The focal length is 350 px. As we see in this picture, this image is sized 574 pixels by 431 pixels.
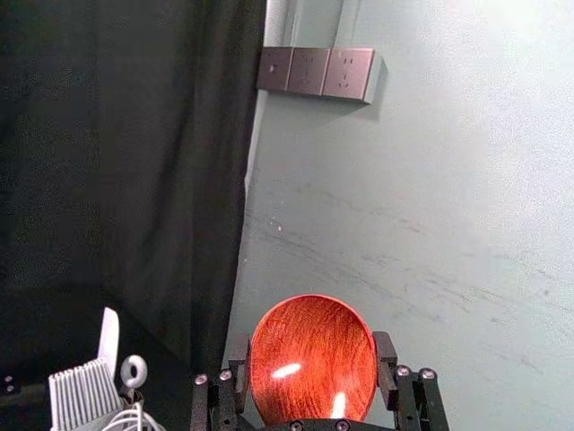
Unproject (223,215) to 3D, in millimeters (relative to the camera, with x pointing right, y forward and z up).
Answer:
(-148, 837, 1)

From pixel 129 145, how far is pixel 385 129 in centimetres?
49.5

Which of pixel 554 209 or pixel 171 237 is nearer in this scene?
pixel 554 209

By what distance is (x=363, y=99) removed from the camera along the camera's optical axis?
629mm

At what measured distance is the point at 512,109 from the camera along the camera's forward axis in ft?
1.697

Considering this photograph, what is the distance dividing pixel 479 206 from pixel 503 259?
0.291 feet

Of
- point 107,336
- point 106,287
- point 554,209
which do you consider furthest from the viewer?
point 106,287

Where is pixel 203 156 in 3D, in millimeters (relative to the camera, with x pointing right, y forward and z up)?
(-185, 786, 133)

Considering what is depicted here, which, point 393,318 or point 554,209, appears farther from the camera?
point 393,318

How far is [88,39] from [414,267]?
2.277 ft

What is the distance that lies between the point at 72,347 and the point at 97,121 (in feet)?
1.313

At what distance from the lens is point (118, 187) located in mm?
717

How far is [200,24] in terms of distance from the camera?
0.695 m

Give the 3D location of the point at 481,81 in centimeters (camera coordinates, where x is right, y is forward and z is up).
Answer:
(30.0, 53.9, 20.8)

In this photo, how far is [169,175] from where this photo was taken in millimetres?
767

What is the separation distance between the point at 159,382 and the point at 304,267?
0.362 m

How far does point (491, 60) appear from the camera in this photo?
1.731 ft

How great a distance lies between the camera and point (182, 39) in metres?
0.689

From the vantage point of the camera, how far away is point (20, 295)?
26.11 inches

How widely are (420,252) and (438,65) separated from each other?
315 millimetres

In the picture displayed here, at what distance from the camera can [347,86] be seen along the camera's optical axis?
636mm

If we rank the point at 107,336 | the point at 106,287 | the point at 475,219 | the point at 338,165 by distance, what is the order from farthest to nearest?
the point at 106,287 > the point at 338,165 > the point at 475,219 > the point at 107,336

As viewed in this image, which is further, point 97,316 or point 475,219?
point 97,316
